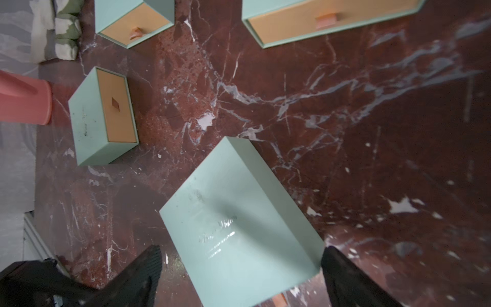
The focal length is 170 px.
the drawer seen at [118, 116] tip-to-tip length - 0.086 metres
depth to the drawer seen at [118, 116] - 0.211 metres
